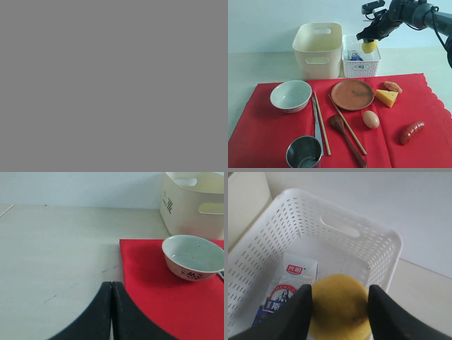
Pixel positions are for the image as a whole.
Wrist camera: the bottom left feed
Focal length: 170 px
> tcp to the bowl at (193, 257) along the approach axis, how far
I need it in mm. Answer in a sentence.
The bowl at (193, 257) lies ahead of the gripper tips, along the gripper axis, by 264 millimeters.
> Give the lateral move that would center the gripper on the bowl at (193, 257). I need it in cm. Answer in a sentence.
The lateral move that lines the hand up with the bowl at (193, 257) is 18.6 centimeters to the right.
